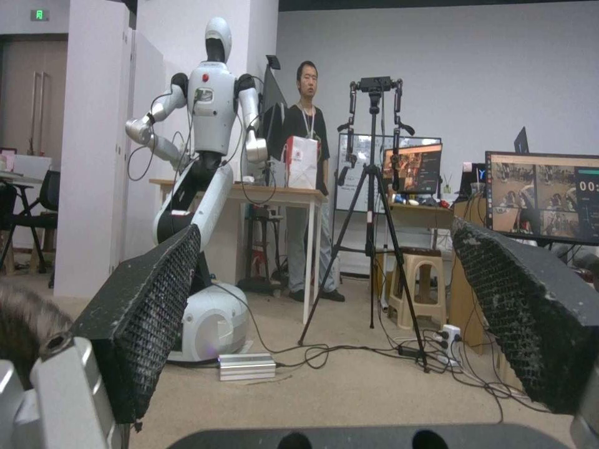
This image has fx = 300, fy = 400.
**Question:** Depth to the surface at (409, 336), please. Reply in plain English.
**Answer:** In camera coordinates, the surface at (409, 336) has a depth of 1.822 m.

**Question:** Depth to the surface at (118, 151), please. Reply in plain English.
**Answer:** In camera coordinates, the surface at (118, 151) has a depth of 2.122 m.

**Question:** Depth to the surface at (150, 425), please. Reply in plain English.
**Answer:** In camera coordinates, the surface at (150, 425) has a depth of 0.861 m.

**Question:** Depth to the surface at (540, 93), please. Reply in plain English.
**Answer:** In camera coordinates, the surface at (540, 93) has a depth of 3.566 m.

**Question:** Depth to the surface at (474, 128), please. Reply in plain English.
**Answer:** In camera coordinates, the surface at (474, 128) has a depth of 3.672 m.

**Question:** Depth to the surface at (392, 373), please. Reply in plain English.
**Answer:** In camera coordinates, the surface at (392, 373) has a depth of 1.338 m.

